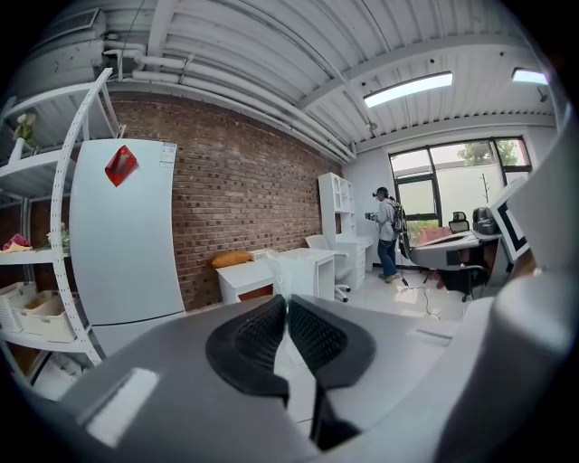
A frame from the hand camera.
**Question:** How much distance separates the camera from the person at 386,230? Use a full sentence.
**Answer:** The estimated depth of the person at 386,230 from the camera is 1.99 meters.

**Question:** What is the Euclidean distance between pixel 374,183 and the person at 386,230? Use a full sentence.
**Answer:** The estimated distance from the person at 386,230 to pixel 374,183 is 1.39 meters.

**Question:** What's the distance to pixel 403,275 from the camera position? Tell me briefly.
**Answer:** The picture puts pixel 403,275 at a depth of 2.16 meters.

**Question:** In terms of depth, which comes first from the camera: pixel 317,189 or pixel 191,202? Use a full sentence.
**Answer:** Measured from the camera, the closer of pixel 317,189 and pixel 191,202 is pixel 191,202.

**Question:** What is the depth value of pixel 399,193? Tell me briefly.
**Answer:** Measured from the camera, pixel 399,193 is 2.67 meters away.

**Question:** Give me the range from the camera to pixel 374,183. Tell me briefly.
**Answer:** In camera coordinates, pixel 374,183 has a depth of 2.78 meters.

